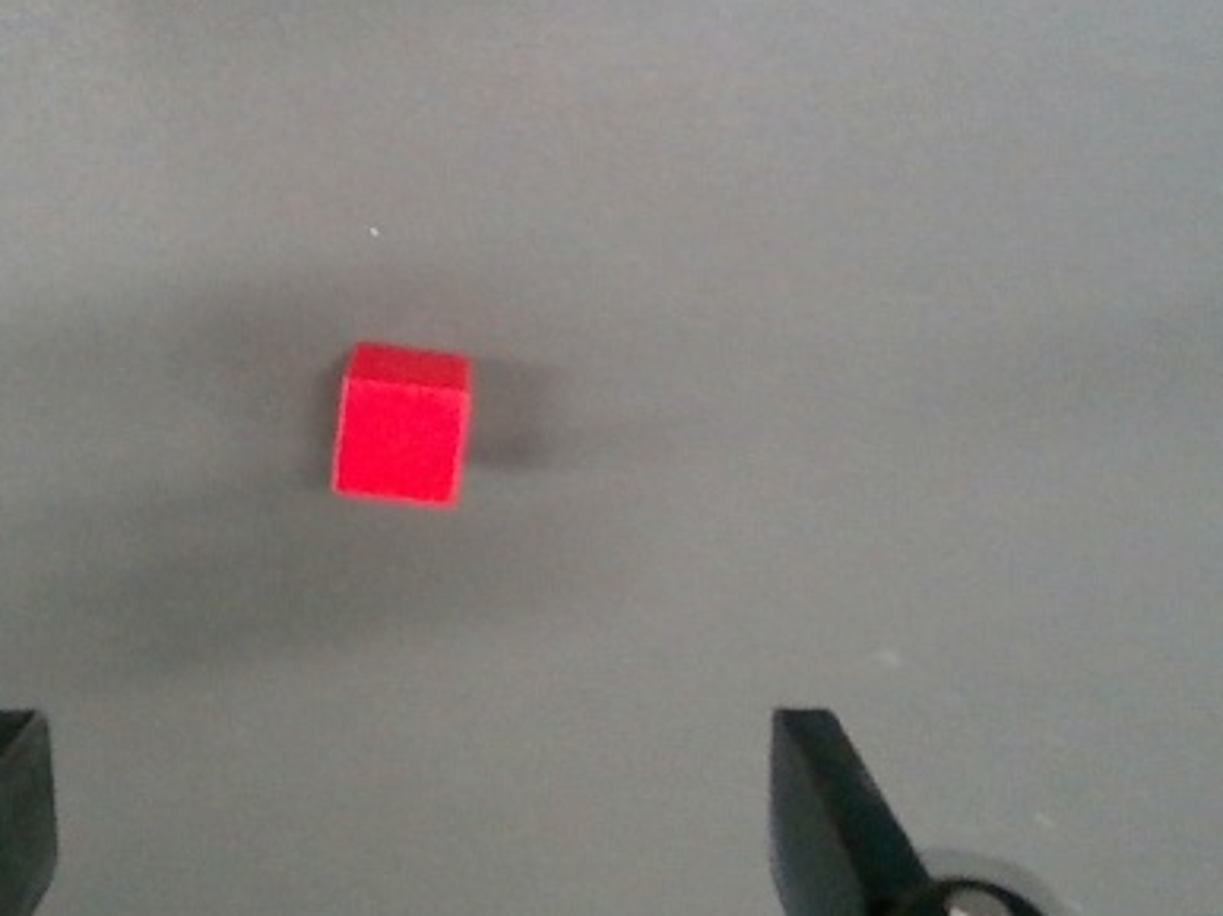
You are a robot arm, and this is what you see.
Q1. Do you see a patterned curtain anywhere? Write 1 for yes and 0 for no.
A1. 0

